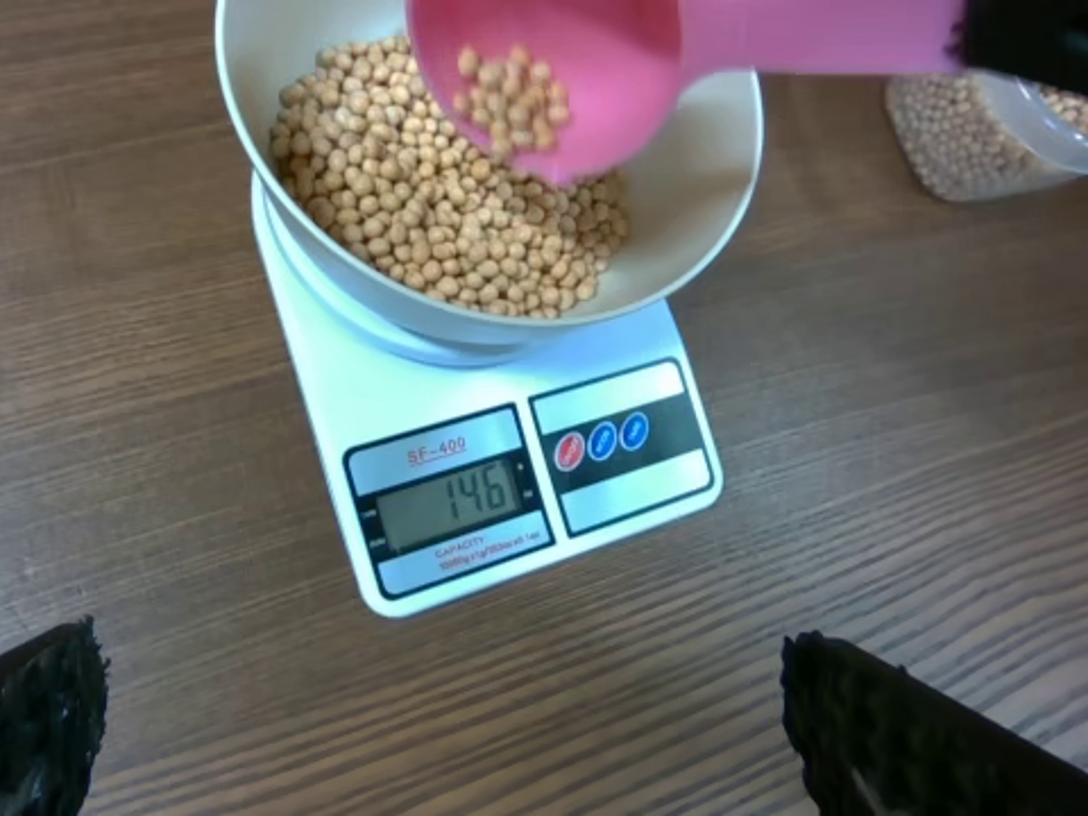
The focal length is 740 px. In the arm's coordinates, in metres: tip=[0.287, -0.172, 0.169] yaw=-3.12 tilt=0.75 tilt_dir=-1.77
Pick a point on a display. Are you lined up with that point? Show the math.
Display: at (431, 508)
Where the gripper would land if lowered vertically: (359, 635)
Gap right in the image ≈ 0.023 m
Gap up in the image ≈ 0.045 m
Image right, in the arm's axes = (cos(yaw), sin(yaw)) = (cos(-3.12), sin(-3.12)) = (-1.000, -0.022)
Image up, in the arm's axes = (-sin(yaw), cos(yaw)) = (0.022, -1.000)
Move = gap right · image right + gap up · image up = 0.023 · (-1.000, -0.022) + 0.045 · (0.022, -1.000) = (-0.022, -0.046) m
Target = tip + move = (0.287, -0.172) + (-0.022, -0.046) = (0.265, -0.218) m
Length of the move = √((-0.022)² + (-0.046)²) = 0.051 m
Lined up (within 0.02 m)? 0.051 ≥ 0.02, so no
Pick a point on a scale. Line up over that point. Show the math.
Scale: at (513, 454)
Where the gripper would land if lowered vertically: (359, 635)
Gap right in the image ≈ 0.053 m
Gap up in the image ≈ 0.066 m
Image right, in the arm's axes = (cos(yaw), sin(yaw)) = (cos(-3.12), sin(-3.12)) = (-1.000, -0.022)
Image up, in the arm's axes = (-sin(yaw), cos(yaw)) = (0.022, -1.000)
Move = gap right · image right + gap up · image up = 0.053 · (-1.000, -0.022) + 0.066 · (0.022, -1.000) = (-0.052, -0.067) m
Target = tip + move = (0.287, -0.172) + (-0.052, -0.067) = (0.235, -0.239) m
Length of the move = √((-0.052)² + (-0.067)²) = 0.085 m
Lined up before the move (within 0.02 m)? 0.085 ≥ 0.02, so no
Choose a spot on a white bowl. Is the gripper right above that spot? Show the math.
White bowl: at (690, 177)
Where the gripper would land if lowered vertically: (359, 635)
Gap right in the image ≈ 0.101 m
Gap up in the image ≈ 0.153 m
Image right, in the arm's axes = (cos(yaw), sin(yaw)) = (cos(-3.12), sin(-3.12)) = (-1.000, -0.022)
Image up, in the arm's axes = (-sin(yaw), cos(yaw)) = (0.022, -1.000)
Move = gap right · image right + gap up · image up = 0.101 · (-1.000, -0.022) + 0.153 · (0.022, -1.000) = (-0.098, -0.155) m
Target = tip + move = (0.287, -0.172) + (-0.098, -0.155) = (0.189, -0.327) m
Length of the move = √((-0.098)² + (-0.155)²) = 0.183 m
Lined up (within 0.02 m)? 0.183 ≥ 0.02, so no
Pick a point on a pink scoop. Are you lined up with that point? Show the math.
Pink scoop: at (629, 48)
Where the gripper would land if lowered vertically: (359, 635)
Gap right in the image ≈ 0.052 m
Gap up in the image ≈ 0.145 m
Image right, in the arm's axes = (cos(yaw), sin(yaw)) = (cos(-3.12), sin(-3.12)) = (-1.000, -0.022)
Image up, in the arm's axes = (-sin(yaw), cos(yaw)) = (0.022, -1.000)
Move = gap right · image right + gap up · image up = 0.052 · (-1.000, -0.022) + 0.145 · (0.022, -1.000) = (-0.049, -0.146) m
Target = tip + move = (0.287, -0.172) + (-0.049, -0.146) = (0.238, -0.318) m
Length of the move = √((-0.049)² + (-0.146)²) = 0.154 m
Lined up (within 0.02 m)? 0.154 ≥ 0.02, so no
